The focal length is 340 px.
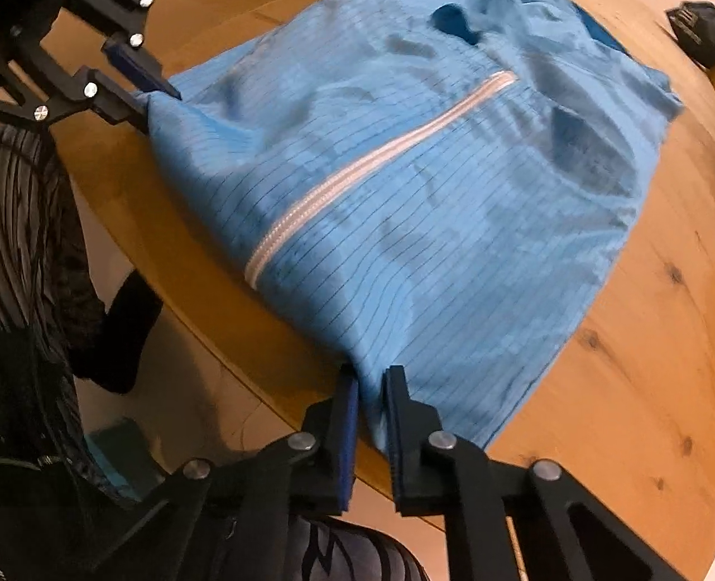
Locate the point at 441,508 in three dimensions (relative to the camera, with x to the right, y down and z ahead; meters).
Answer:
(0.019, 0.052, 0.067)

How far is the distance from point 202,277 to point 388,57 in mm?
180

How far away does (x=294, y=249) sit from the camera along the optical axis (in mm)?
123

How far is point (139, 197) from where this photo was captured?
179mm

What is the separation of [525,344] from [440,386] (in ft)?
0.153

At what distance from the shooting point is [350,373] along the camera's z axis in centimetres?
12.4

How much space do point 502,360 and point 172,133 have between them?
0.192 m

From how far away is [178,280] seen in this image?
0.165 metres

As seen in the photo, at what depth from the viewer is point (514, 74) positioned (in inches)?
7.70

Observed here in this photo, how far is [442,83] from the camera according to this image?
180mm

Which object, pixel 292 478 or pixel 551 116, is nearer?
pixel 292 478

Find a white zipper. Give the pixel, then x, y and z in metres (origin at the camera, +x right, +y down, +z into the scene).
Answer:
[362,166], at (0.002, -0.053, 0.141)

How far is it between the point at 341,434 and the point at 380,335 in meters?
0.052

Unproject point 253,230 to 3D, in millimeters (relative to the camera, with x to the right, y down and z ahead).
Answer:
(-41, -23, 127)

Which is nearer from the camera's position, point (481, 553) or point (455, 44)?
point (481, 553)

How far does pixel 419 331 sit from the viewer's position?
0.487ft

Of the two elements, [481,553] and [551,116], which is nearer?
[481,553]

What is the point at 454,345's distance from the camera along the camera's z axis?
14.7cm
